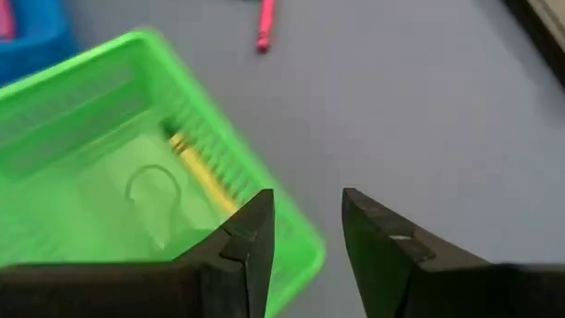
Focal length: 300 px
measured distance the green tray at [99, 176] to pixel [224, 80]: 10.3 centimetres
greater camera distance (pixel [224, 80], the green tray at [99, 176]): Pixel [224, 80]
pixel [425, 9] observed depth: 25.5 centimetres
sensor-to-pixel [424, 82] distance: 23.9 centimetres
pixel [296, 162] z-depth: 20.7 centimetres
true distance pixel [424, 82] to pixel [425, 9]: 6.9 centimetres
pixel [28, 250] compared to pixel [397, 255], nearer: Pixel [397, 255]
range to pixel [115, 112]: 17.9 centimetres
